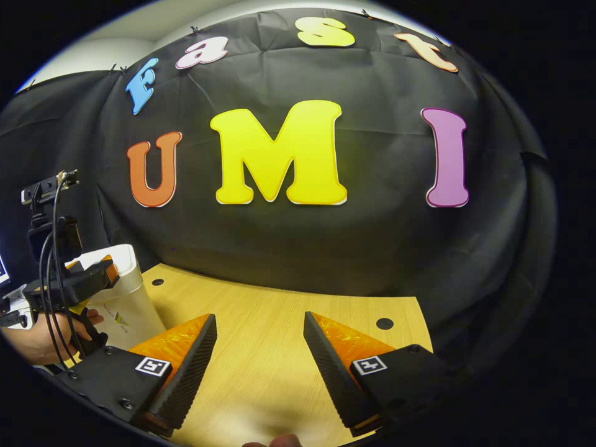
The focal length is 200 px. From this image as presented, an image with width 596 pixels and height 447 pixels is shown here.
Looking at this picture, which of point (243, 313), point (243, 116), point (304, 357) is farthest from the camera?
point (243, 313)

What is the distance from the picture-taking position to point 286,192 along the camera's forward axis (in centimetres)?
49.5

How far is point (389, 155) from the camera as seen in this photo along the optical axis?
0.423 m

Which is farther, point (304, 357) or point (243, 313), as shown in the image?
point (243, 313)

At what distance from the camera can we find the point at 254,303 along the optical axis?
0.581 metres

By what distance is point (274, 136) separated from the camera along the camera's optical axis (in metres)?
0.457

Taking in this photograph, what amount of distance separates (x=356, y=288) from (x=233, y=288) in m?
0.427

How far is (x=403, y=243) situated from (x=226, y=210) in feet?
1.687

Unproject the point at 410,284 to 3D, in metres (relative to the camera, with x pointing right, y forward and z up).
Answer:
(0.389, 0.566, -0.220)

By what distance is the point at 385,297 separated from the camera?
2.021 ft

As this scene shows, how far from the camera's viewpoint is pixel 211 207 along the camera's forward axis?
55.4cm

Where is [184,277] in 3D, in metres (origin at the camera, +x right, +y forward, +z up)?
(-0.450, 0.679, -0.248)

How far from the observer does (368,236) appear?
502 millimetres

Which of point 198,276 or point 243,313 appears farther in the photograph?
point 198,276

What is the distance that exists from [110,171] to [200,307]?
821 mm

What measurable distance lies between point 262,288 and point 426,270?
0.567m

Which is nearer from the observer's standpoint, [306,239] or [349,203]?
[349,203]

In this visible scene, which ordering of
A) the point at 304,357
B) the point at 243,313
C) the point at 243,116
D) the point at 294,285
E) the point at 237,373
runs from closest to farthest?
the point at 237,373
the point at 304,357
the point at 243,116
the point at 243,313
the point at 294,285

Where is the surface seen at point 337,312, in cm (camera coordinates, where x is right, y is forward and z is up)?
(13.4, 55.4, -30.8)

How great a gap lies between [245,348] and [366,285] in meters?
0.422

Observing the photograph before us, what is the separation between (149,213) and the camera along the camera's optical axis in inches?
23.70

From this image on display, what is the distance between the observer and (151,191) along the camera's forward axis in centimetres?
57.5

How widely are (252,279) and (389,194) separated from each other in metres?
0.527
